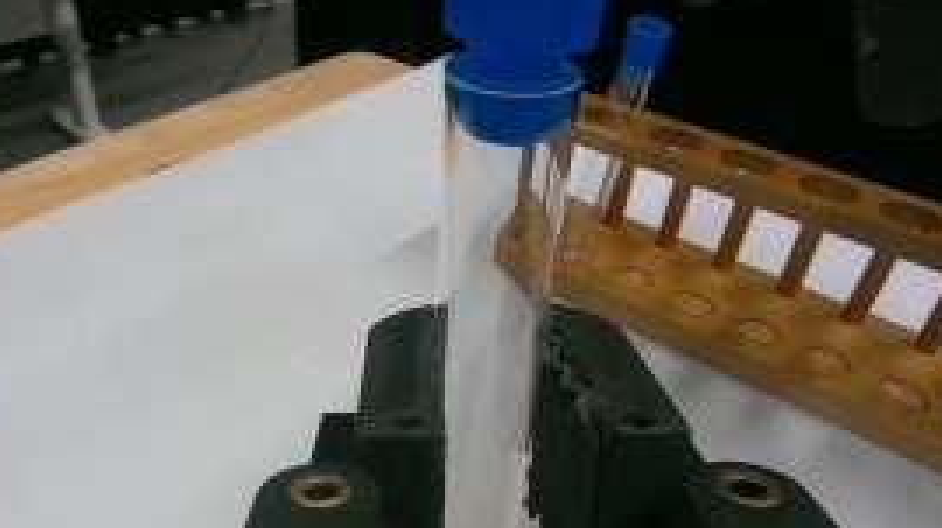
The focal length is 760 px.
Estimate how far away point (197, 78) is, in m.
2.050
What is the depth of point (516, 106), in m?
0.062
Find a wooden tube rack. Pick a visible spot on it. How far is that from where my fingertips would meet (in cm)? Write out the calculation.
Where the fingertips would meet: pixel (481, 398), depth ≈ 11.4 cm
Wooden tube rack: pixel (940, 403), depth ≈ 30.1 cm
Forward = object depth − fingertip depth = 30.1 − 11.4 = 18.7 cm
Right of the fingertips ≈ 19.9 cm
Down from the fingertips ≈ 1.5 cm
Straight-line distance = √(forward² + right² + down²) = √(18.7² + 19.9² + 1.5²) = 27.3 cm
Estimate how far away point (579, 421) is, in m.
0.081
